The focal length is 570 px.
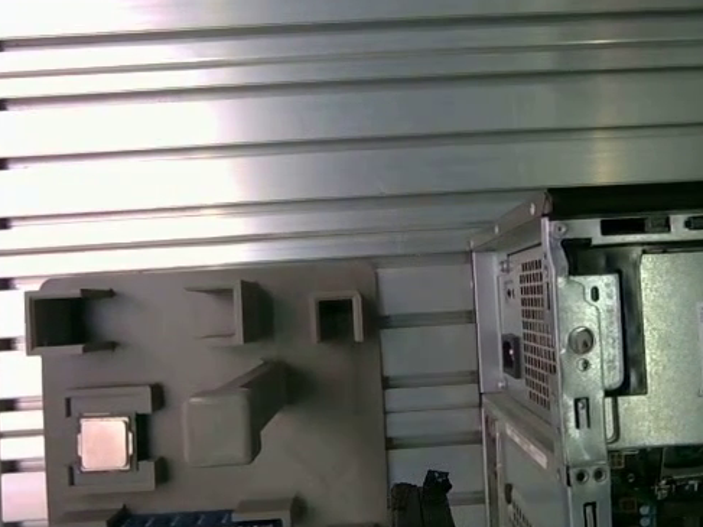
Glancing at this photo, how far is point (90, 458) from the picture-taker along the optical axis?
14.14 inches

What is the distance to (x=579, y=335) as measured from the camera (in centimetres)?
20.5

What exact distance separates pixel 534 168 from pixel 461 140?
53 mm

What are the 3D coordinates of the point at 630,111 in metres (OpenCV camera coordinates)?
(0.190, -0.104, 0.383)

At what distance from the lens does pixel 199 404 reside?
23.3 cm

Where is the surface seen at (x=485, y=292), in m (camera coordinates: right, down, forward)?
(0.087, 0.019, 0.367)

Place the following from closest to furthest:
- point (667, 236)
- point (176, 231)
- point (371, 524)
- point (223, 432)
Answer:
point (667, 236) → point (223, 432) → point (371, 524) → point (176, 231)

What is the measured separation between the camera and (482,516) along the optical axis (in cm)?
36.6

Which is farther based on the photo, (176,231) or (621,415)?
(176,231)

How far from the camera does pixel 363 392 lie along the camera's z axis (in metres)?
0.371

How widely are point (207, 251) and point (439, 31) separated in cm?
21.7

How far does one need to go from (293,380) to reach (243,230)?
105 mm

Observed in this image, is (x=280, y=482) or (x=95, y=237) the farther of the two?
(x=95, y=237)

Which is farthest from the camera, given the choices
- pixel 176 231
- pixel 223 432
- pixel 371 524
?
pixel 176 231

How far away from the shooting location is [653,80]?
0.384 metres

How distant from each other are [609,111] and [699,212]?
0.199m

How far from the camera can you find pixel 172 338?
377mm

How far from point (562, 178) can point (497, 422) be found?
17.2 centimetres

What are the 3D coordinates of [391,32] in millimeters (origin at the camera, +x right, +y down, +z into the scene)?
(28, -157, 392)

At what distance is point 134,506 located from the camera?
0.369m

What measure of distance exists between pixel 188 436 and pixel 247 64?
261mm

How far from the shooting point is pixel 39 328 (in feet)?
1.138

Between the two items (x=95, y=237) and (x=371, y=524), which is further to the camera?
(x=95, y=237)
